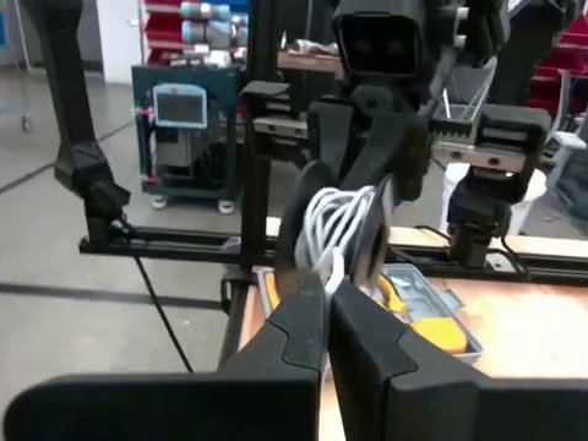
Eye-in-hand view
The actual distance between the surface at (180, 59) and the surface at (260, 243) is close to 1.9 metres.
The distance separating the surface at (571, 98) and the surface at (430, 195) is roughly 1.7 metres.
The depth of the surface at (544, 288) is 0.6 metres.
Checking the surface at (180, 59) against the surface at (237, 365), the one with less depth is the surface at (237, 365).
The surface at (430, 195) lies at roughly 2.8 metres from the camera.
